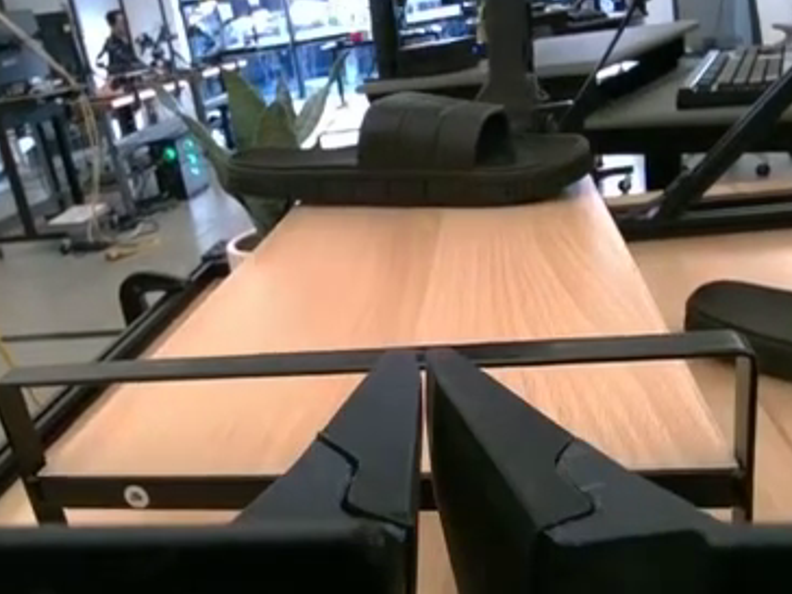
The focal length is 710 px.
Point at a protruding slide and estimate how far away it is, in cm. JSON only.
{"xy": [440, 155], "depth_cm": 40.9}
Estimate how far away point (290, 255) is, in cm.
38.0
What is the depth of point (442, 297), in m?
0.303
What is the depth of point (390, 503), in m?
0.061
